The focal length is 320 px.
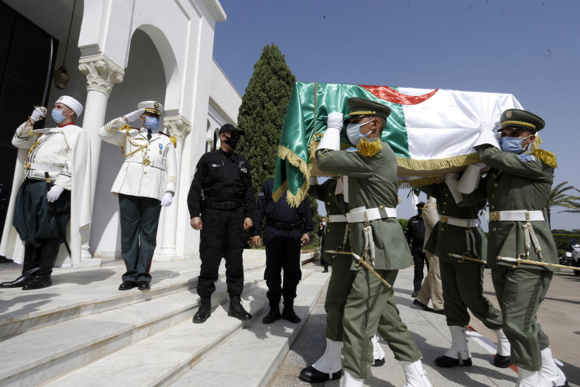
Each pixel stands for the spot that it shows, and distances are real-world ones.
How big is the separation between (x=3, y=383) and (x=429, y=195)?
149 inches

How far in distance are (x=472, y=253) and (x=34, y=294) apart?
4079 mm

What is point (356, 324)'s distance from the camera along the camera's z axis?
2.13 m

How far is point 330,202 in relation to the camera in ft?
9.82

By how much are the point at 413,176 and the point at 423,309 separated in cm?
327

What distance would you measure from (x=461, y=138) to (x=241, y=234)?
2.51m

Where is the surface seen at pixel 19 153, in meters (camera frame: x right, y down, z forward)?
(-2.93, -0.44, 3.49)

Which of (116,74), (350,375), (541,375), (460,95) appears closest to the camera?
(350,375)

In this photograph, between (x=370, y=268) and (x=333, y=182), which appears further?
(x=333, y=182)

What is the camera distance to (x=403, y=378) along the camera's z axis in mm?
2703

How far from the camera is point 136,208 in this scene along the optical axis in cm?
359

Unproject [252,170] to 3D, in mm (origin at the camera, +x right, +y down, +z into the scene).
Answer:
(-1538, -923, 13125)

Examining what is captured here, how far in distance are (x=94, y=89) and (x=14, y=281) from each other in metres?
3.85

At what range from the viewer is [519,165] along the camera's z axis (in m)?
2.52

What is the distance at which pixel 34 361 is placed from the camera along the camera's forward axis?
70.5 inches

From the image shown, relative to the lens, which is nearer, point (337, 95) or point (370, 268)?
point (370, 268)

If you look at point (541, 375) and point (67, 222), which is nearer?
point (541, 375)

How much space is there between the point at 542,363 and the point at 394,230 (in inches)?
63.1

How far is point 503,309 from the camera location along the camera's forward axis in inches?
96.9

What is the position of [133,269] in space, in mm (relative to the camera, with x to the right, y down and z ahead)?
(-1716, 837, 3527)

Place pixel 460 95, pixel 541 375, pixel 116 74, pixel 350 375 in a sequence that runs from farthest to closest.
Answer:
pixel 116 74 > pixel 460 95 > pixel 541 375 > pixel 350 375

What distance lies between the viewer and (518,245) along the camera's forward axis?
253 centimetres

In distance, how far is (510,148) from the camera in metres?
2.73
